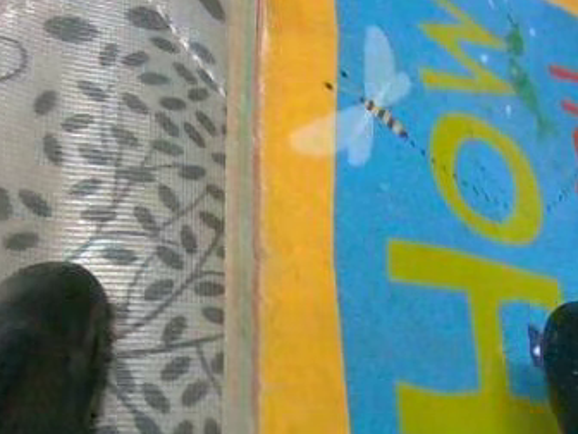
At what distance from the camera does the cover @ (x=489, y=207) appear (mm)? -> Looks like 133 millimeters.
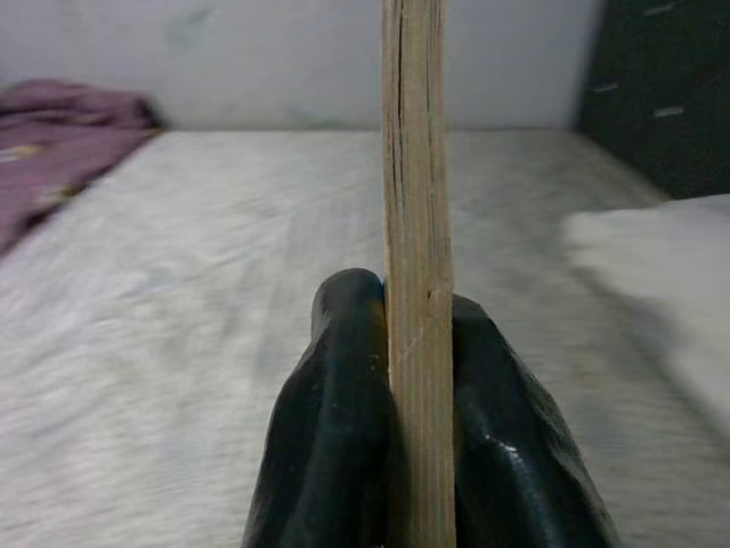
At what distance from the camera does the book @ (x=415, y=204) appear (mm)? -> Looks like 69 millimeters.
